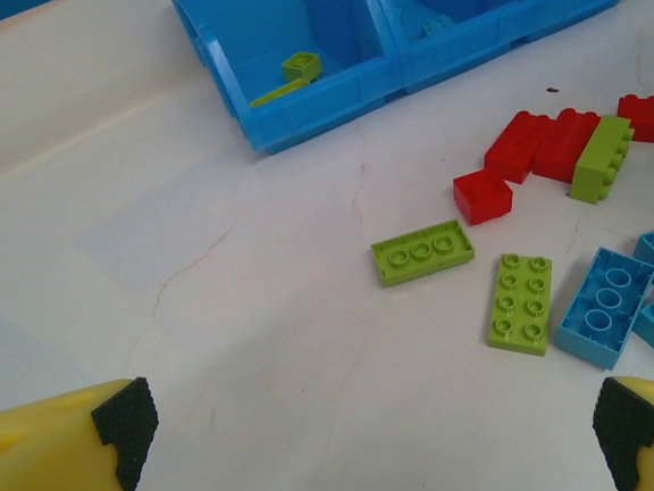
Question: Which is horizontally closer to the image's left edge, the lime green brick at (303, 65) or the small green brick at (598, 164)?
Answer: the lime green brick

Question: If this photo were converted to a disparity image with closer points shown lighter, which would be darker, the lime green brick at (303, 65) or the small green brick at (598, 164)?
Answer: the lime green brick

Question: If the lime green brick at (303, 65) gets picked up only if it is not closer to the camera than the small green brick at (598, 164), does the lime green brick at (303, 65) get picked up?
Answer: yes

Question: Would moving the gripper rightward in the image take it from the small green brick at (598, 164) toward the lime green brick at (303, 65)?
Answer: no

